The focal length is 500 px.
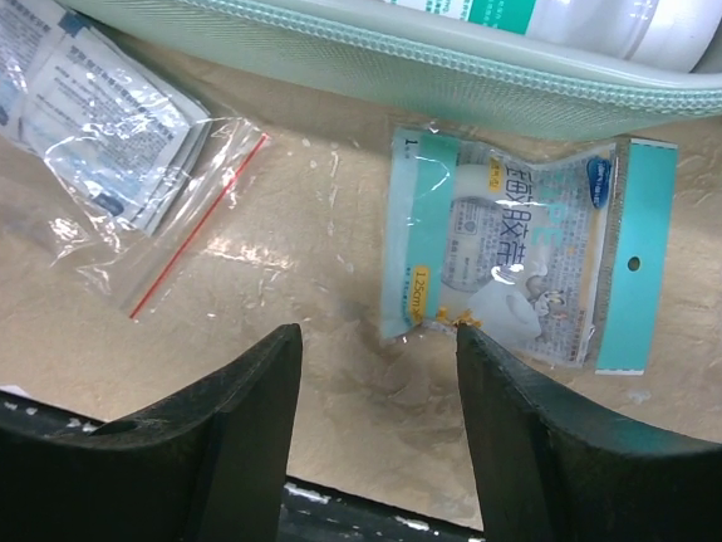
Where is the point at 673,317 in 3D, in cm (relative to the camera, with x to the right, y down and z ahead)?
(11.0, 1.6, 16.7)

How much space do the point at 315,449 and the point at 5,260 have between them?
0.140 metres

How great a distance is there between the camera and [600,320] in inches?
6.70

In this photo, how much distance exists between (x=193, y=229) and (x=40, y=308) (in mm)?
73

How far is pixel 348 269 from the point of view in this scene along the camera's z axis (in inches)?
7.02

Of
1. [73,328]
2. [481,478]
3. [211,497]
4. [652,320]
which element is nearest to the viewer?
[211,497]

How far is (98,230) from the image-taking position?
18.5 cm

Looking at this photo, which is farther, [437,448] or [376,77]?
[437,448]

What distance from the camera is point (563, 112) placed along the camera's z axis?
0.367 ft

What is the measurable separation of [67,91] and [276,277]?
9.2 cm

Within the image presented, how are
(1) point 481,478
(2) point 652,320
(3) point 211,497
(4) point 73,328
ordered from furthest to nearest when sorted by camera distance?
(4) point 73,328 > (2) point 652,320 > (1) point 481,478 > (3) point 211,497

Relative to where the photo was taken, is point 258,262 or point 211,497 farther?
point 258,262

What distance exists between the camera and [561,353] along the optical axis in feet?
0.571

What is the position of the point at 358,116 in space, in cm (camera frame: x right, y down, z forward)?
(-0.1, -5.3, 16.9)

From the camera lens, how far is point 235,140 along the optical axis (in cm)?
17.1

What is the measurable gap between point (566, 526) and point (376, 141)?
13.4cm

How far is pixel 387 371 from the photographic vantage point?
18.3 centimetres

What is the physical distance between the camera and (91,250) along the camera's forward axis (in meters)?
0.188

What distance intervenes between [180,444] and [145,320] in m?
0.141

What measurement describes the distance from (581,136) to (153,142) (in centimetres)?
13.9

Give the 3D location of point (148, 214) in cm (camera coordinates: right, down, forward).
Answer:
(-7.5, -2.0, 17.9)

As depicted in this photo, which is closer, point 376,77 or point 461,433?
point 376,77

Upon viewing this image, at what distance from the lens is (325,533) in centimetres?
19.5
